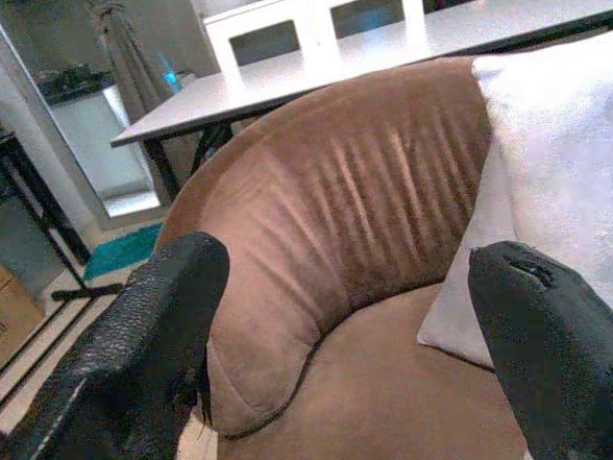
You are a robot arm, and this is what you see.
Input: How far is the spot at [393, 77] from where the picture was taken?
(1) 75.4cm (2) 154.0cm
Output: (1) 75.4cm
Input: The spot at [128, 333] or the spot at [456, 201], which one's closer?
(1) the spot at [128, 333] (2) the spot at [456, 201]
Output: (1) the spot at [128, 333]
Input: Camera distance of the spot at [437, 363]?
(1) 35.3cm (2) 105.2cm (3) 61.0cm (4) 20.5cm
Output: (3) 61.0cm
Input: Between the spot at [314, 318] and the spot at [400, 415], what's closest to the camera?
(1) the spot at [400, 415] (2) the spot at [314, 318]
Output: (1) the spot at [400, 415]
